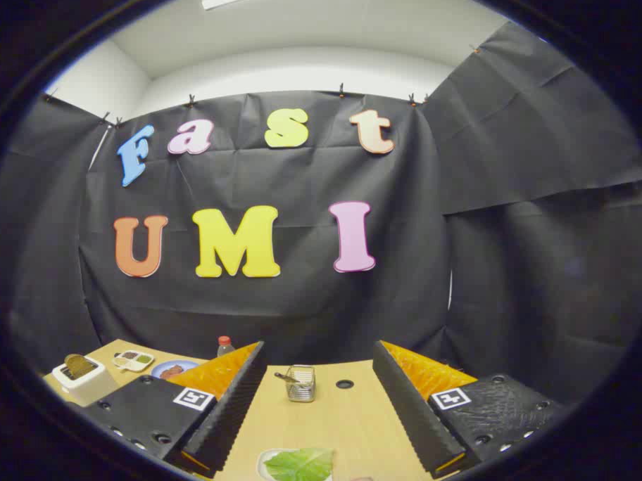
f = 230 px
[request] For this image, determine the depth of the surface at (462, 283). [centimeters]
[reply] The camera is 79.5 cm from the surface at (462, 283).
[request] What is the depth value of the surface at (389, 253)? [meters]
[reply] Close to 0.906 m.
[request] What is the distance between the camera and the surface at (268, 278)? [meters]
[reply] Maybe 0.860 m.
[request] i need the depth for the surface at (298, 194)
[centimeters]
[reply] 89.8 cm, roughly.
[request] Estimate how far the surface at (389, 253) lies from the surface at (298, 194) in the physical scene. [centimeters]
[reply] Straight line: 46.3 cm.
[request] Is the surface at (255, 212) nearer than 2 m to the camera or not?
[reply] Yes
